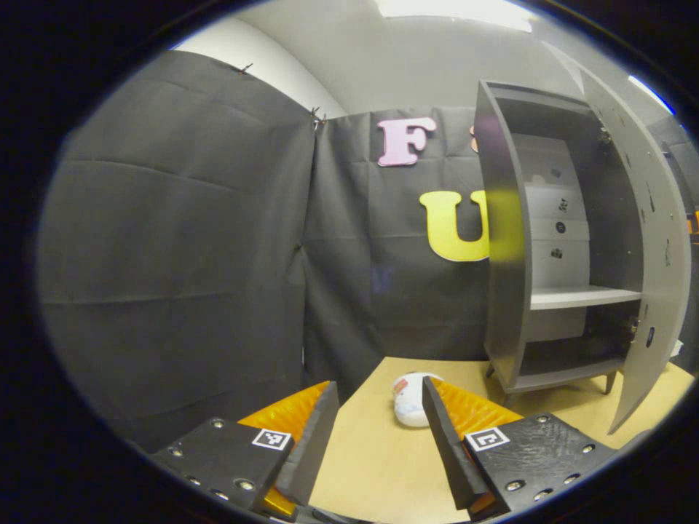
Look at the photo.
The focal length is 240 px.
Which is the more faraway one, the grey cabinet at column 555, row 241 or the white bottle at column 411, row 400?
I think the grey cabinet.

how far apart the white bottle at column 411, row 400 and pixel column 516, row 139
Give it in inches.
I get 38.3 inches.

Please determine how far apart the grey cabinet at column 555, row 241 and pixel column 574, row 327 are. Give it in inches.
13.0 inches or so.

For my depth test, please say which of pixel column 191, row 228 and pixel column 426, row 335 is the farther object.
Pixel column 426, row 335 is more distant.

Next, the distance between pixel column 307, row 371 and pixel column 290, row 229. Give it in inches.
That's roughly 28.9 inches.

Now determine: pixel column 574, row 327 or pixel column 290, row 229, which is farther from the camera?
Pixel column 290, row 229, I'd say.

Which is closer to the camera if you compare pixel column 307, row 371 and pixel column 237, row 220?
Pixel column 237, row 220 is the nearer one.

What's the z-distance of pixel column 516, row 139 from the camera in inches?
About 22.0 inches from the camera.

